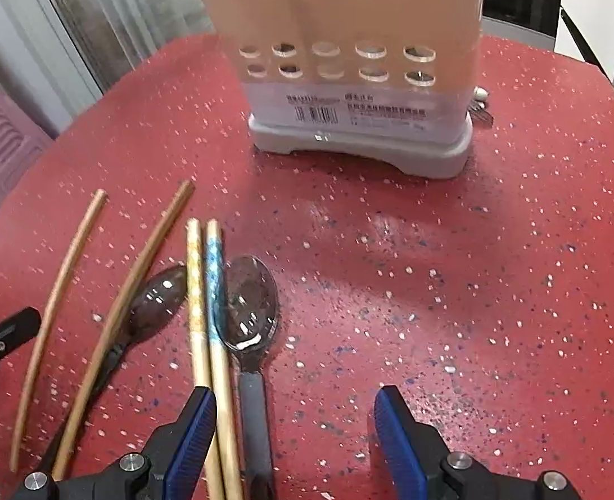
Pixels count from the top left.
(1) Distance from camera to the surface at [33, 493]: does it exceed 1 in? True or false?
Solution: true
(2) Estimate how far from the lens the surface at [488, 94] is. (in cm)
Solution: approximately 26.7 cm
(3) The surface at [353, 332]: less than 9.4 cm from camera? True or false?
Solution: false
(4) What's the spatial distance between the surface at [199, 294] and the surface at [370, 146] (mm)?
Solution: approximately 131 mm
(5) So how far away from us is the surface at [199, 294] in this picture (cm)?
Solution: approximately 17.4 cm
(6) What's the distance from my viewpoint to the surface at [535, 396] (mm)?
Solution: approximately 119 mm
